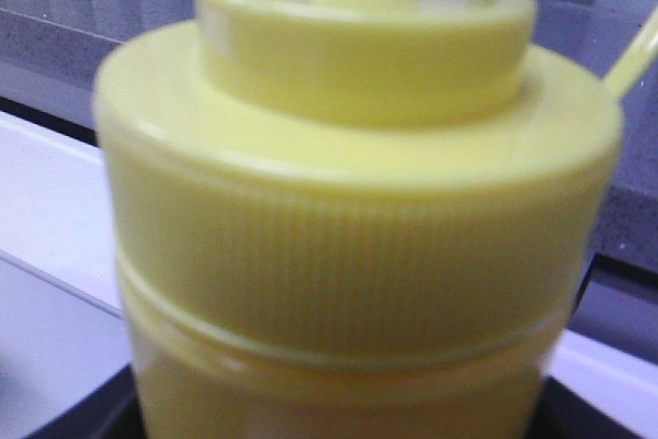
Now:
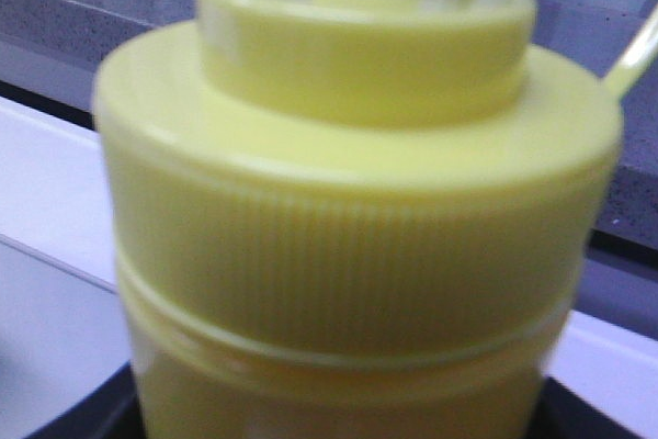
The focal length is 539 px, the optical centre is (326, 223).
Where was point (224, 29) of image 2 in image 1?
moved
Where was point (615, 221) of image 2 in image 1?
[622, 245]
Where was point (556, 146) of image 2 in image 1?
moved
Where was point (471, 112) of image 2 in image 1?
moved
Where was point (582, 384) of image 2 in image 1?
hidden
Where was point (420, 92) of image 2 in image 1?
moved
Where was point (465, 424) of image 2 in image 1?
on the gripper
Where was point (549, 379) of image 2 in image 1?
on the gripper
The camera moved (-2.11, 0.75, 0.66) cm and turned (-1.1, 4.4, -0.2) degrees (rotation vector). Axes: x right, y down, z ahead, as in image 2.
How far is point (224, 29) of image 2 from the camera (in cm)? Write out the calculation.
Match in image 1: it moved, so can't triangulate
Depth by eye ≈ 5.9 cm
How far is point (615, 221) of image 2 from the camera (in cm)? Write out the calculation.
Match in image 1: (622, 245)
Lens distortion: small
Without the rotation = (622, 245) rotated by (1.1, -4.4, 0.2) degrees = (570, 235)
Parallax in x = 570 − 615 = -45 px
Pixels from centre = 570 − 326 = 244 px
Depth = (focal length × move right − pixels from centre × move ahead) ÷ parallax = (539 × (-2.11) − 244 × 0.66) ÷ (-45) = (-1137.29 − 161.04) ÷ (-45) = -1298.33 ÷ (-45) = 28.9 cm
